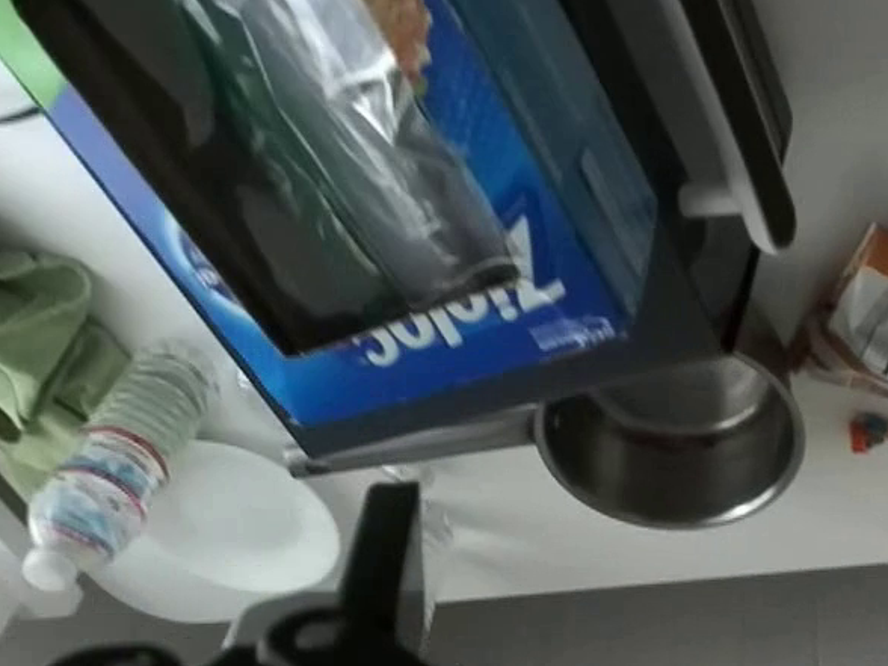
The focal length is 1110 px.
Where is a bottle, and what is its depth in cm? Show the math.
Location: (89, 503)
Edges: (81, 442), (153, 494)
Span in the image = sqrt((153 - 81)^2 + (494 - 442)^2) = 89 px
Actual span: about 5.4 cm
Depth = focal length * actual span / span in the image = 1110 * 5.4 / 89 = 67.3 cm
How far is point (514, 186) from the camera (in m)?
0.300
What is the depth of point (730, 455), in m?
0.664
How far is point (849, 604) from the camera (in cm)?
120.9
